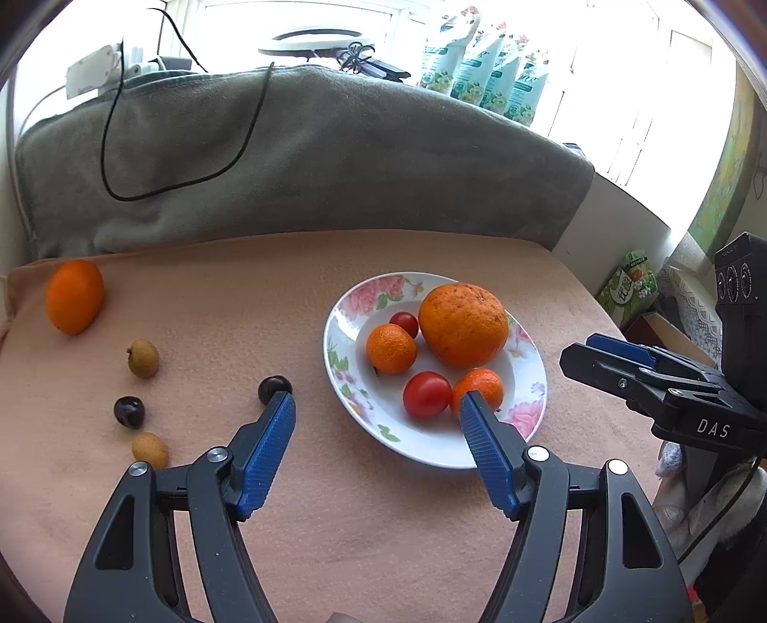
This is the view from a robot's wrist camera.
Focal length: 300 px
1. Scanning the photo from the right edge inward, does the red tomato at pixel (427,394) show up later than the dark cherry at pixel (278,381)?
no
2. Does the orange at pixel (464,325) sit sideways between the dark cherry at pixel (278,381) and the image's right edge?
yes
